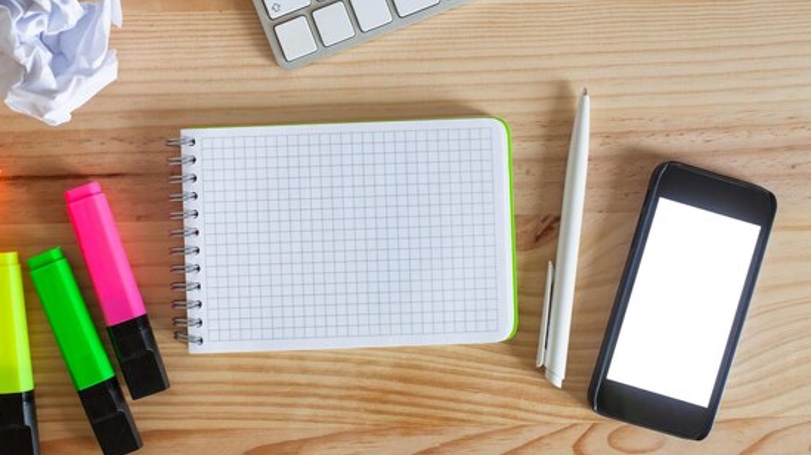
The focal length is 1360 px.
> I need the width of the black smartphone at (681, 302). Measure in centimetres.
Around 6 centimeters across.
> The pink highlighter at (115, 291) — real length? Measure in centimetres.
About 10 centimeters, I think.
> Is the width of the spiral notebook at (344, 237) above 5 centimeters? Answer yes or no.
Yes.
> What's the as-the-crow-flies distance from the white pen at (565, 251) to the pink highlighter at (115, 291)? Measure in centimetres.
Roughly 21 centimeters.
> what length is the black smartphone at (681, 302)
Measure in centimetres.
That's around 12 centimeters.
> Width of the pink highlighter at (115, 291) please. Measure in centimetres.
About 2 centimeters, judging by the image.
